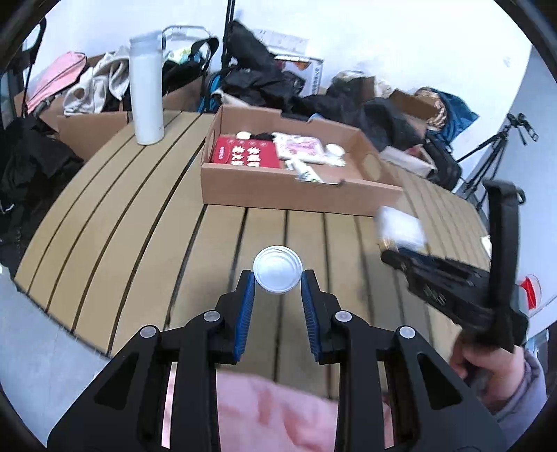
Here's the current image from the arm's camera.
(1) Report the depth value at the wooden slat table at (146, 216).
Solution: about 10.1 inches
(2) Distance, the tall white bottle at (146, 90) to the wooden slat table at (146, 216)?
Solution: about 8.9 inches
(3) Tell me the distance from the camera to the cardboard box at (279, 186).
Solution: about 11.0 inches
(4) Need depth of the tall white bottle at (146, 90) from the camera.
Solution: about 10.7 inches
(5) Report the depth value at the spot at (269, 231).
Solution: about 11.4 inches
(6) Give me the depth of the spot at (133, 140).
Solution: about 14.0 inches
(7) The small round white lid at (277, 274) and the spot at (400, 75): which of them is farther from the lens?
Solution: the spot at (400, 75)
